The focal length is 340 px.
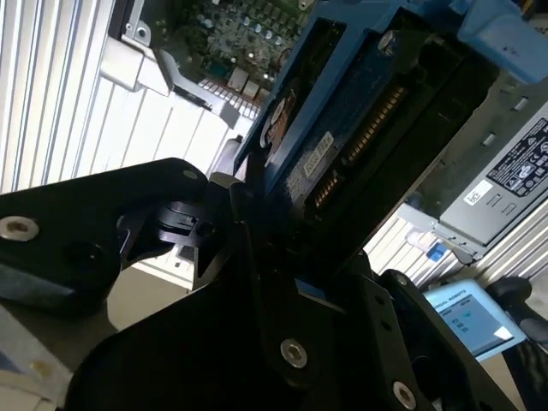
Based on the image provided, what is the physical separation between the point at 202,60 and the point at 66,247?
15.00 inches

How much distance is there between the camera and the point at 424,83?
84 mm

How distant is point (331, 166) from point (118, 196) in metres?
0.059

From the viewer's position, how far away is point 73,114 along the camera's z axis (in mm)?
472

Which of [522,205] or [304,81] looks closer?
[304,81]

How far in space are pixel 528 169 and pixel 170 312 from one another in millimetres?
359

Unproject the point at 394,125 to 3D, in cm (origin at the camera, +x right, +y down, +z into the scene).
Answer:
(3.2, -2.1, 8.9)

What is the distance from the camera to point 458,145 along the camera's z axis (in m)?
0.363

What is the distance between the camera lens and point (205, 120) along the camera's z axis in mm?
467

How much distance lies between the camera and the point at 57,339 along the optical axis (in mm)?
60

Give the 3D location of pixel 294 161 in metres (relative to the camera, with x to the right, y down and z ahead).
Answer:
(0.008, -0.016, 0.124)

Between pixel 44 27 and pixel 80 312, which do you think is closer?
pixel 80 312

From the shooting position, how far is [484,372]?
0.092 m

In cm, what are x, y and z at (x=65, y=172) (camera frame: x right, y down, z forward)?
(-32.1, -4.9, 52.2)

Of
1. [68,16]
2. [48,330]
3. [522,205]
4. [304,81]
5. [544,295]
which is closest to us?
[48,330]

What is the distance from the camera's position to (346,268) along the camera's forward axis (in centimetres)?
11.5

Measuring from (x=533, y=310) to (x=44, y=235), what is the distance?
727mm

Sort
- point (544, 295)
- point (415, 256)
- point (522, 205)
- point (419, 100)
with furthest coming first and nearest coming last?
point (544, 295)
point (415, 256)
point (522, 205)
point (419, 100)

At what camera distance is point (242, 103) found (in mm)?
386

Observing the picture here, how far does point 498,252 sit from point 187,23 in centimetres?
58.6

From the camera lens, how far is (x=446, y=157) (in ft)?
1.224

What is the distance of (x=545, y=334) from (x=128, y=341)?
2.294ft

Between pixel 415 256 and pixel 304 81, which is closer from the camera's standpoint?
pixel 304 81
